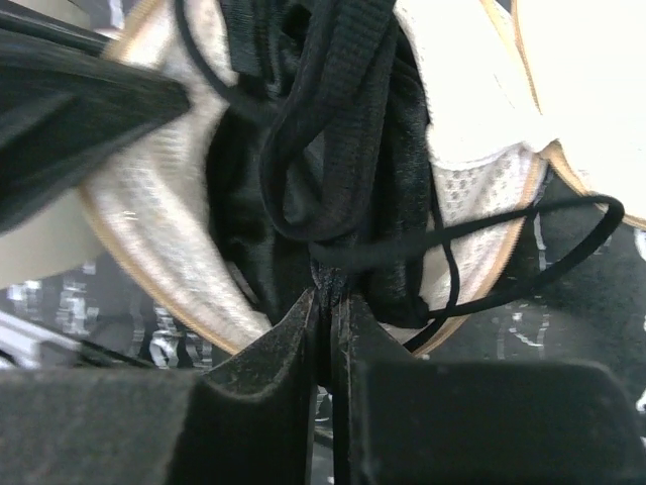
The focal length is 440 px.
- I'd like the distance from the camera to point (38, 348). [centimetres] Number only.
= 51.3
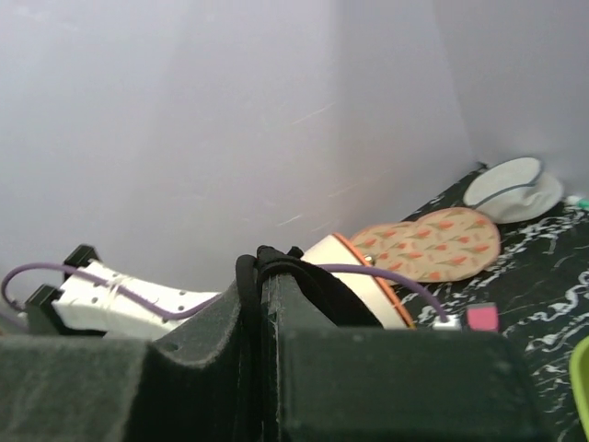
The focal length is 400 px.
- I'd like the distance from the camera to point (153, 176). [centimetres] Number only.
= 75.7
